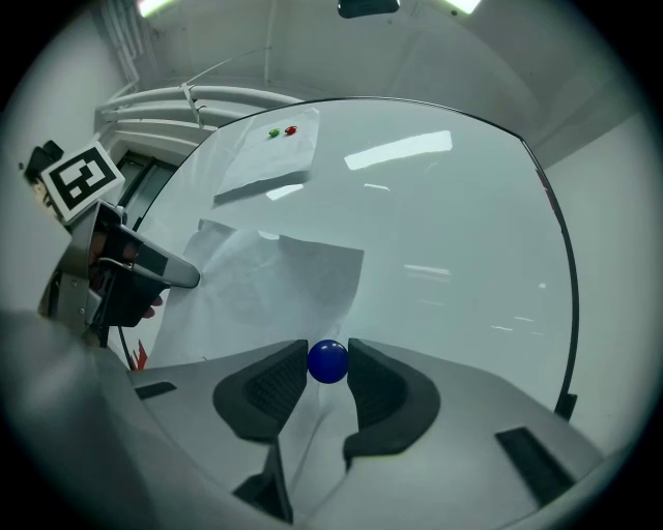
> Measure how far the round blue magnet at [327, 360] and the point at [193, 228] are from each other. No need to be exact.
0.33 m.
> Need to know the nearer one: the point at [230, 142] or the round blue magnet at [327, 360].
The round blue magnet at [327, 360].
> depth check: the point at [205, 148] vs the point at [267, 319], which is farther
The point at [205, 148].
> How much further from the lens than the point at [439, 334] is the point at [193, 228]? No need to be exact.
0.12 m.
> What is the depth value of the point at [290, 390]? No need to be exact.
0.08 m.
